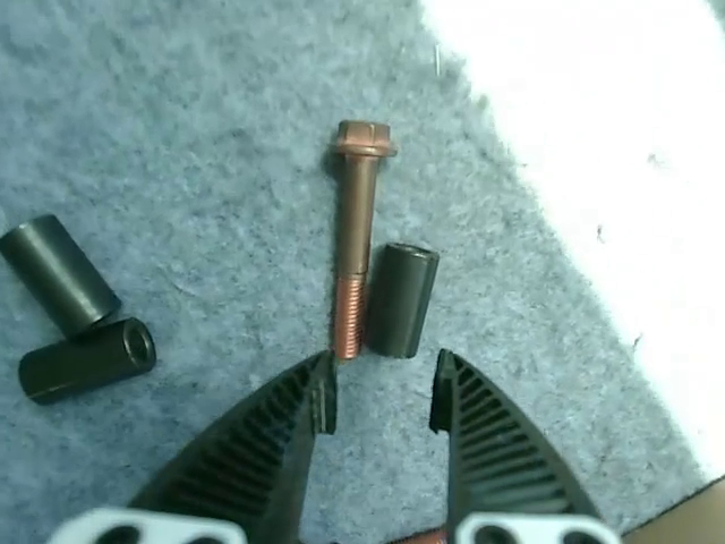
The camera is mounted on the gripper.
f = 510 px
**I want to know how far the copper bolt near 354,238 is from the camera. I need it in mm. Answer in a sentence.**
In this image, the depth of the copper bolt near 354,238 is roughly 159 millimeters.

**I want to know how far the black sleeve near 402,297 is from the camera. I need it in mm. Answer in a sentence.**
In this image, the depth of the black sleeve near 402,297 is roughly 157 millimeters.

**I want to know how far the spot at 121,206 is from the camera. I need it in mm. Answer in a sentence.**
In this image, the depth of the spot at 121,206 is roughly 159 millimeters.

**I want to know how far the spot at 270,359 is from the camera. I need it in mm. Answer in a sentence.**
In this image, the depth of the spot at 270,359 is roughly 173 millimeters.

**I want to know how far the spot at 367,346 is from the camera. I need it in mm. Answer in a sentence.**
In this image, the depth of the spot at 367,346 is roughly 165 millimeters.

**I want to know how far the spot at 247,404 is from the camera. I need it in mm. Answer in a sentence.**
In this image, the depth of the spot at 247,404 is roughly 105 millimeters.

